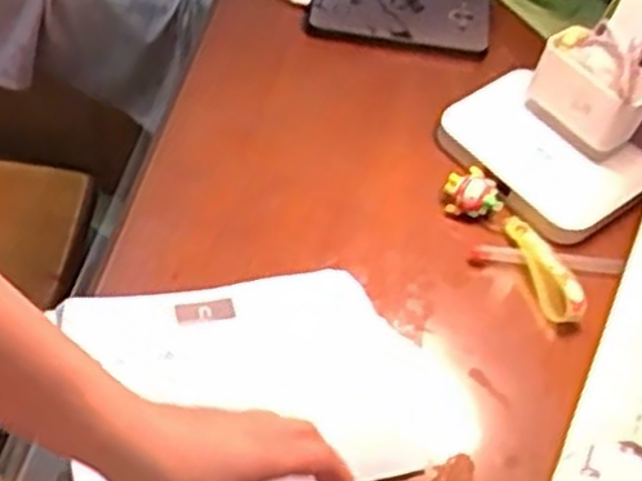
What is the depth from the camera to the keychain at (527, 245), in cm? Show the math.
Opposite edges: (449, 175), (582, 318)
True size across the line of sight ≈ 13.4 cm
Size in pixels = √((582 − 449)² + (318 − 175)²) = 195 px
Focal length ≈ 930 px
Depth = focal length × true size / size in pixels = 930 × 13.4 / 195 = 63.9 cm
